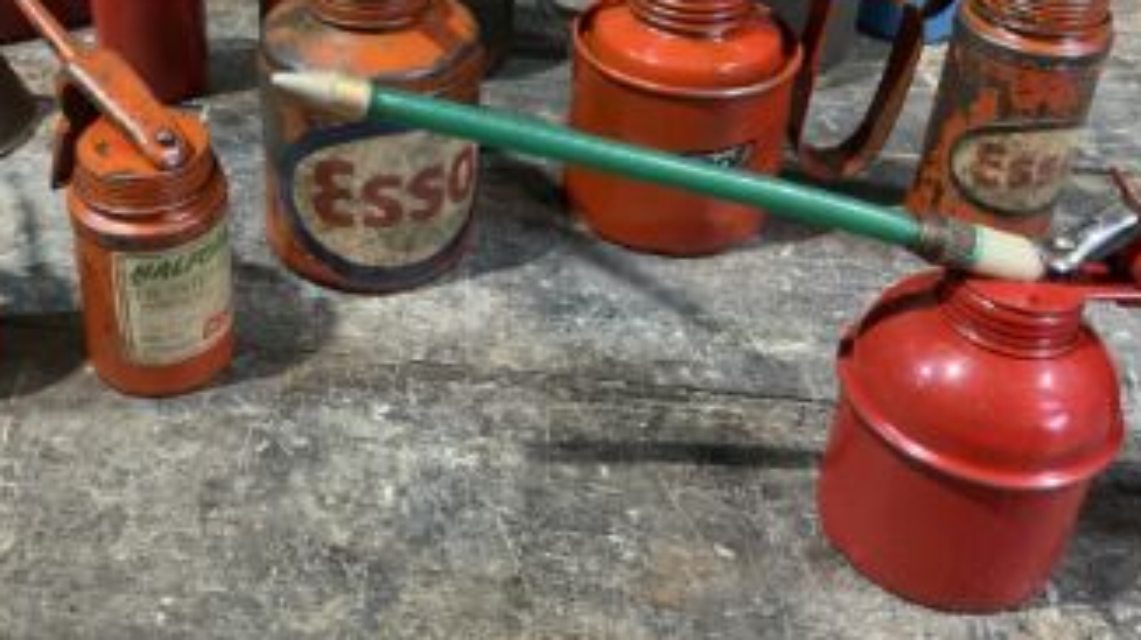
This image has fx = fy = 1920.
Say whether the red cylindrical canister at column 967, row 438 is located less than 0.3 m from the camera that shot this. No
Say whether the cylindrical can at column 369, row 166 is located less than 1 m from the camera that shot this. Yes
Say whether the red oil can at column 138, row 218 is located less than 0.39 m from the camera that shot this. No
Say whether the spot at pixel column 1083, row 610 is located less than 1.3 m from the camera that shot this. Yes
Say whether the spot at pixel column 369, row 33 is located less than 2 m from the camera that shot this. Yes
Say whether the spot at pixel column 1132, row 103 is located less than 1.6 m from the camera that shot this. Yes
